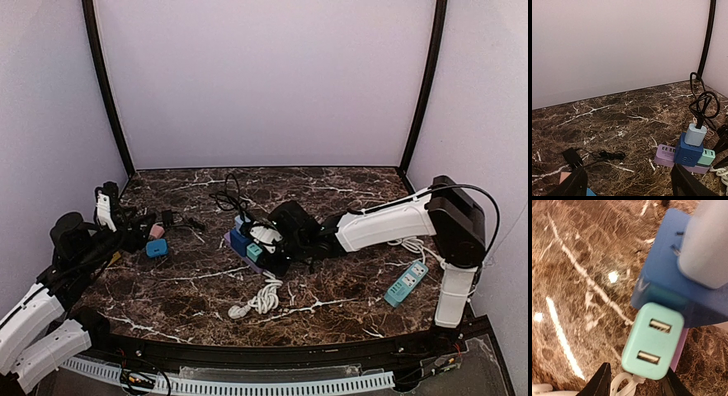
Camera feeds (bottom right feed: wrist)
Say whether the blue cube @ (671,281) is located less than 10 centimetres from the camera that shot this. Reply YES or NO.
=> YES.
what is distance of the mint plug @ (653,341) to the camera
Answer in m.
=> 0.070 metres.
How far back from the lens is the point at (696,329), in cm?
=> 14.6 centimetres.
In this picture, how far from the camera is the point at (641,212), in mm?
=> 193 millimetres.
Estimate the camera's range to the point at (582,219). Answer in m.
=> 0.188 metres.
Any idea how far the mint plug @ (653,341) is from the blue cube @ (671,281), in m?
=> 0.032 metres.
